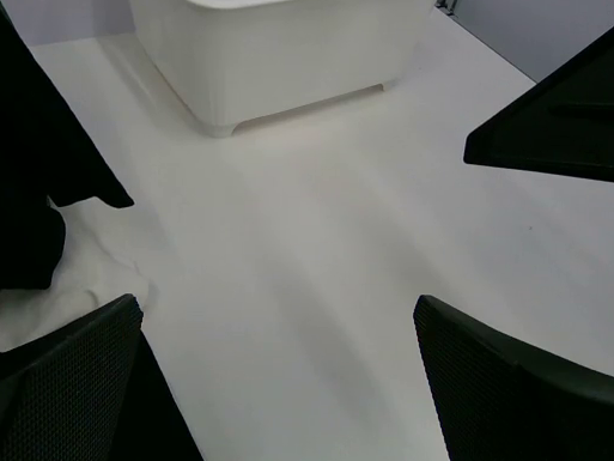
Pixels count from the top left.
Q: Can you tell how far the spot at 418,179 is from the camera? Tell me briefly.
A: Roughly 549 millimetres.
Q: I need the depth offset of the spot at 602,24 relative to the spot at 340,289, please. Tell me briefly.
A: 279 millimetres behind.
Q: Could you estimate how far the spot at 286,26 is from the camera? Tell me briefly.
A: About 450 millimetres.
